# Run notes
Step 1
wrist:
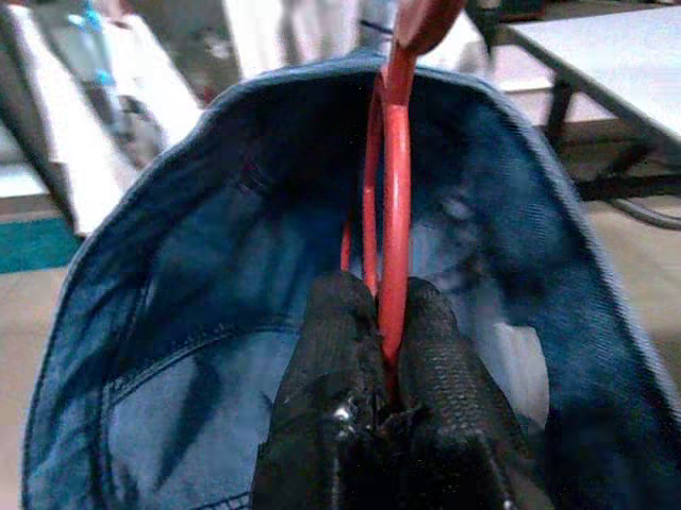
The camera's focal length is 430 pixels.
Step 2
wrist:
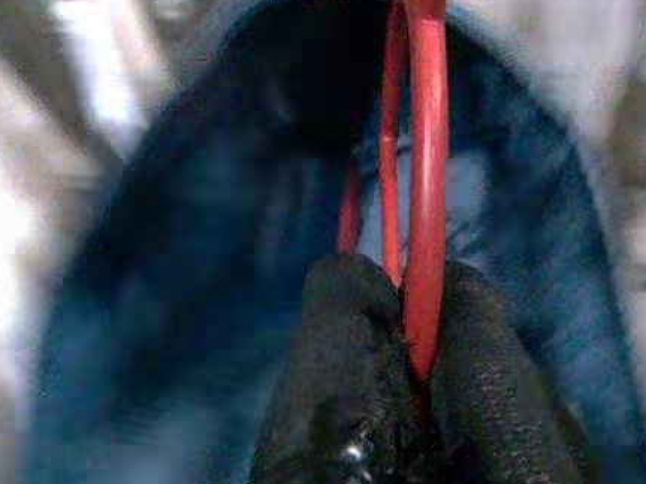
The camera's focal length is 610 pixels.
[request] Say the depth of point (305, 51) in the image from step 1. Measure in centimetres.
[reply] Approx. 70.6 centimetres.
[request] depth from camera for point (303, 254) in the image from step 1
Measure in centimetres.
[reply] Approx. 20.0 centimetres.
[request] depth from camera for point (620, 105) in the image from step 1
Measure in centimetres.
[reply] Approx. 40.0 centimetres.
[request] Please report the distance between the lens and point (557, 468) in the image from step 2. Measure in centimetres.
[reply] Approx. 5.6 centimetres.
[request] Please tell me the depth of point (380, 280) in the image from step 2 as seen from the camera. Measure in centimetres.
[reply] Approx. 7.9 centimetres.
